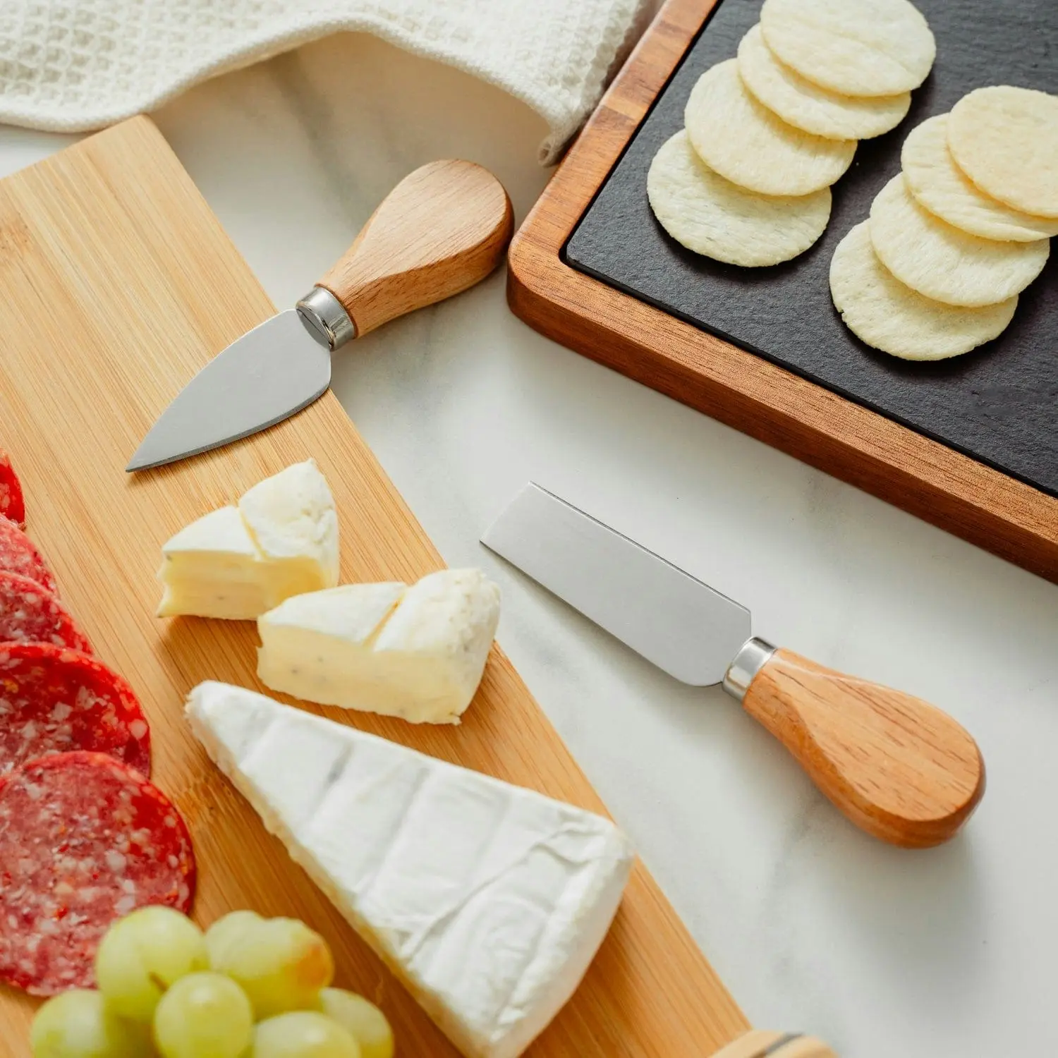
- the stainless steel blade @ (621, 586) → the green grape @ (273, 963) length: 5 inches.
- depth at the hard cheese knife @ (769, 683): 15 inches.
- the stainless steel blade @ (621, 586) observed depth: 15 inches.
- the round cracker @ (905, 307)/the green grape @ (273, 963) farther from lens: The round cracker.
- the soft cheese piece @ (384, 645) depth (from camera): 14 inches.
- the surface at (958, 502) distance to camera: 16 inches.
